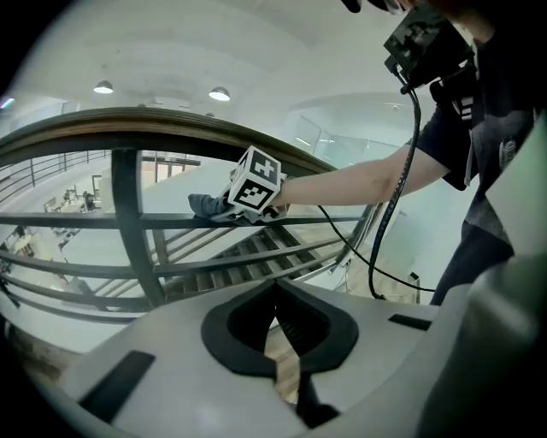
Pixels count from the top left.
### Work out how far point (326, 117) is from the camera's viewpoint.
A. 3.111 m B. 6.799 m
A

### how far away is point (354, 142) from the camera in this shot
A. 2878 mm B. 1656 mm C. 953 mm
A

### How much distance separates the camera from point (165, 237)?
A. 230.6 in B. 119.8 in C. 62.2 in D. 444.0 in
C

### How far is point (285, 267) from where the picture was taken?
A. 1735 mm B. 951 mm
A

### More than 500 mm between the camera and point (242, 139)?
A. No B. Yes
A

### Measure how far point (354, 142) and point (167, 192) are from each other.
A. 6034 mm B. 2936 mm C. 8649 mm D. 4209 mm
D

